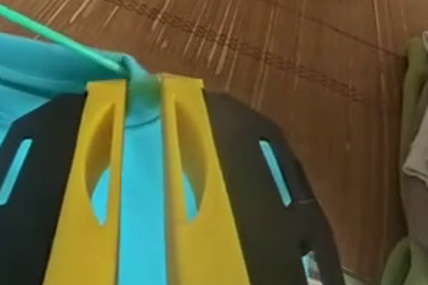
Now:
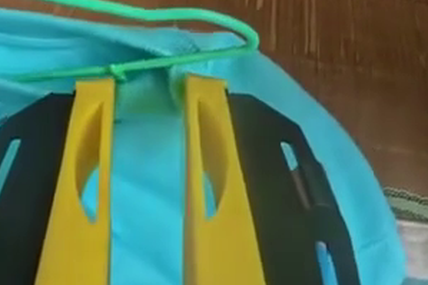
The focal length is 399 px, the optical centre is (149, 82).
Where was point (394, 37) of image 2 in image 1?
[327, 124]
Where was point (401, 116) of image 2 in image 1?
[320, 190]
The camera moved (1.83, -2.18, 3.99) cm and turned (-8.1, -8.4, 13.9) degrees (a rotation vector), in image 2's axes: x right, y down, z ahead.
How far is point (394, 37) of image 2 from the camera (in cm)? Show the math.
Same point in image 1: (327, 124)
Lens distortion: too large to triangulate
Estimated depth ≈ 32.3 cm
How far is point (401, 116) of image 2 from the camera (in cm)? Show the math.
Same point in image 1: (320, 190)
Lens distortion: too large to triangulate
Estimated depth ≈ 28.6 cm
